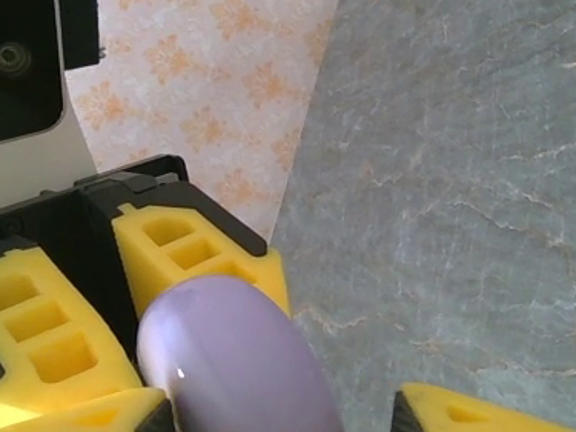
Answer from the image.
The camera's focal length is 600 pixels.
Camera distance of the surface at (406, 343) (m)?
Looks like 0.448 metres.

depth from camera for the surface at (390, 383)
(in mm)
459 millimetres from the camera.

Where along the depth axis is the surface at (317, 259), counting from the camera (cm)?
60.5 centimetres, roughly.

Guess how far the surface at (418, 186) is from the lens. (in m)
Approximately 0.464 metres.

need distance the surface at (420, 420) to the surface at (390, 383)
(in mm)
I'd say 396 millimetres.

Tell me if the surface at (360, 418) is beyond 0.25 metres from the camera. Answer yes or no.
yes

